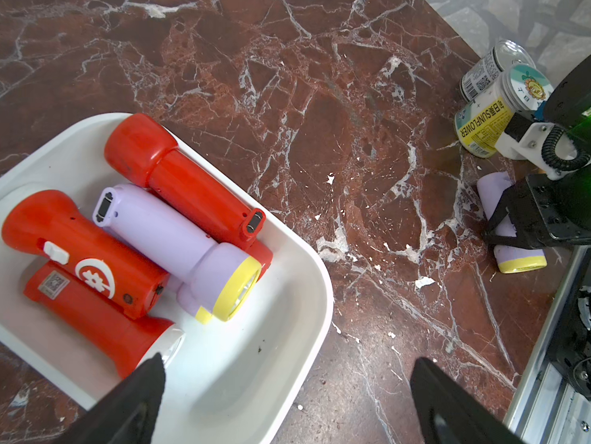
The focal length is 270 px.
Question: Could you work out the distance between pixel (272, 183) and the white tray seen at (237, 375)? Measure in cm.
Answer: 18.2

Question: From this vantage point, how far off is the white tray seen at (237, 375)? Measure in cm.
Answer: 23.7

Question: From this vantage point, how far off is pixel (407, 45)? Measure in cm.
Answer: 44.4

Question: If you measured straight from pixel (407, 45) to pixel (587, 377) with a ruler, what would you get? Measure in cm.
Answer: 48.6

